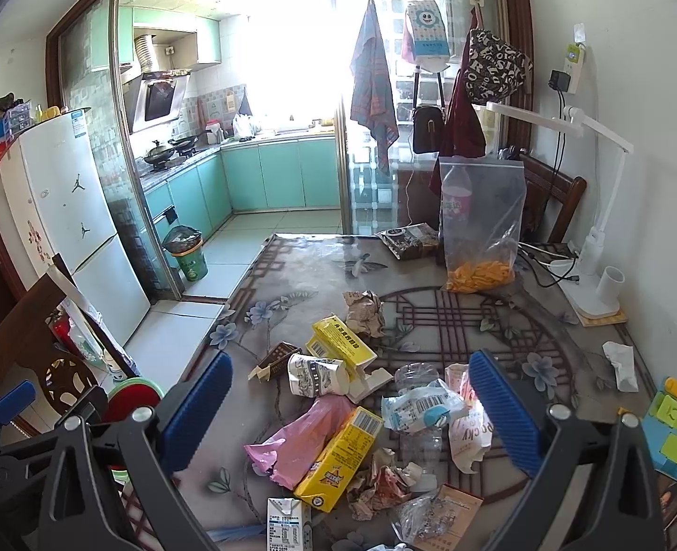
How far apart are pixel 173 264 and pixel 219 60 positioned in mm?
2358

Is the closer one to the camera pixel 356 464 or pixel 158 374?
pixel 356 464

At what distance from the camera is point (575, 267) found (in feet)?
1.759

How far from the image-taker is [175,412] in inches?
2.82

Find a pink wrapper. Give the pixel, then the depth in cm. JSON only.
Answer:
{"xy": [301, 440], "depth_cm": 31.3}

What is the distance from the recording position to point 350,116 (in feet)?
3.383

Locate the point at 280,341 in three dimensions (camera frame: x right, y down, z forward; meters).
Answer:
(-0.103, 0.116, 0.499)

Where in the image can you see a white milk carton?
(288, 539)

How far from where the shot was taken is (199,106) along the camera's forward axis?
272.7 cm

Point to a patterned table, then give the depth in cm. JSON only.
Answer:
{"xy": [278, 275], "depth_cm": 66.0}

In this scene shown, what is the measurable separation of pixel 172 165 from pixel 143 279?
3.226 feet

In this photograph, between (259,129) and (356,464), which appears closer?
(356,464)

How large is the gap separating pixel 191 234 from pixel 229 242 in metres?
0.518

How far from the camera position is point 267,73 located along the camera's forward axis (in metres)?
2.460

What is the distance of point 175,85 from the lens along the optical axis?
6.566 feet

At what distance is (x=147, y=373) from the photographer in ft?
4.298

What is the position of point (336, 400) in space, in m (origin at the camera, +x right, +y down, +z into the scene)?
(-0.004, 0.168, 0.366)

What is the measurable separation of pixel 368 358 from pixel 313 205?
2.543 meters

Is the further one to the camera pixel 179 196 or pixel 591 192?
pixel 179 196

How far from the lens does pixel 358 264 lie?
67.1 centimetres
